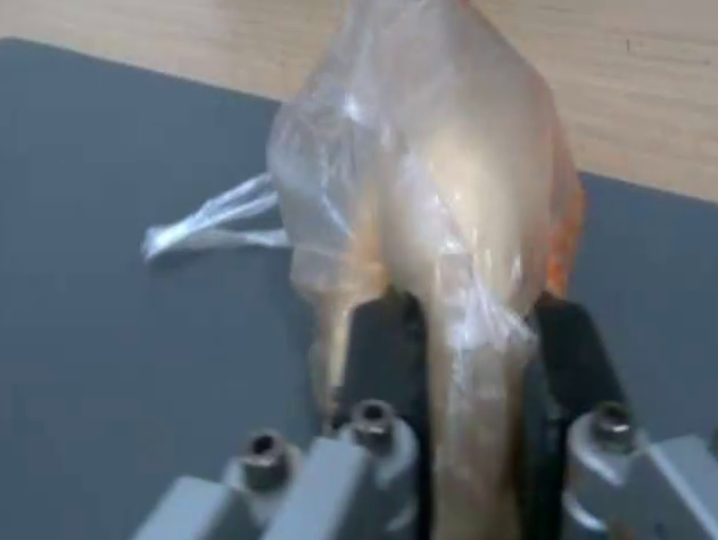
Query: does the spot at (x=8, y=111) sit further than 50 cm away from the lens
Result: no
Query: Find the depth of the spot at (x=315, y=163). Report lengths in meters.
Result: Roughly 0.141 m from the viewpoint.
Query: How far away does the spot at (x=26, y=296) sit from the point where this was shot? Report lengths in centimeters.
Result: Maybe 17.8 cm.
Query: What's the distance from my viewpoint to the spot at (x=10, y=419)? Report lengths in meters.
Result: Somewhere near 0.146 m.
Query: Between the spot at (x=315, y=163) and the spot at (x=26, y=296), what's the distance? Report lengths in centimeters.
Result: It's about 10.1 cm.
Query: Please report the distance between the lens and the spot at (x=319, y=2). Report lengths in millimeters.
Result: About 348 mm.
